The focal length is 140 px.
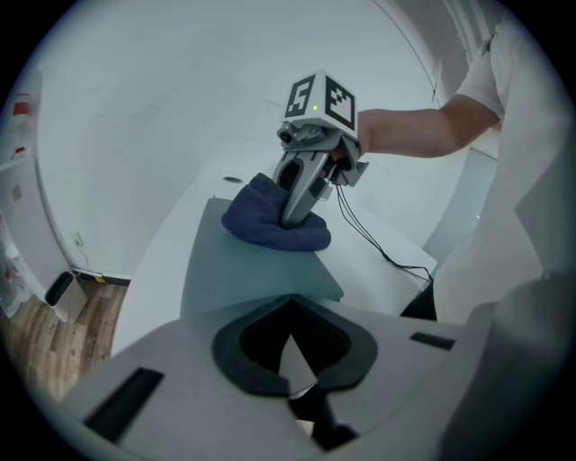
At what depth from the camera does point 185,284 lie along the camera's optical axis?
10.3cm

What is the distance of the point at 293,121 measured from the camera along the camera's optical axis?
142 millimetres

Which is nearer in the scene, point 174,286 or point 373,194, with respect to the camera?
point 174,286

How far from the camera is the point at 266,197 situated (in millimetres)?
161

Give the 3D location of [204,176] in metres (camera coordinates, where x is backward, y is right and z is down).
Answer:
(-0.375, -0.266, -0.170)

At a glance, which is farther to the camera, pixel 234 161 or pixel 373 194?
pixel 373 194

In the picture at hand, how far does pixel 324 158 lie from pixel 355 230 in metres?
0.30

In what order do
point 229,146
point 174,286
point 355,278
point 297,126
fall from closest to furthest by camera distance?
point 174,286
point 297,126
point 355,278
point 229,146

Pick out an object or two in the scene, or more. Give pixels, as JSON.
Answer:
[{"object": "pale wedge", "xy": [290, 358]}]

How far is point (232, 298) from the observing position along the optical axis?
10.7 cm

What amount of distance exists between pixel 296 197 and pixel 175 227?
164 mm

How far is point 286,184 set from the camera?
0.20 metres

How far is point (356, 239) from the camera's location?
1.073 feet

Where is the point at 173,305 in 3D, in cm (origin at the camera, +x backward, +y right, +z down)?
(-7.8, -8.9, 5.9)

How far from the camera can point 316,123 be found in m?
0.13

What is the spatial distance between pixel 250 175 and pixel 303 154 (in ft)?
1.41

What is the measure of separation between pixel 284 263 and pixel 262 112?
1.835ft

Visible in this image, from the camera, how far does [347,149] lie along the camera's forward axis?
5.47 inches
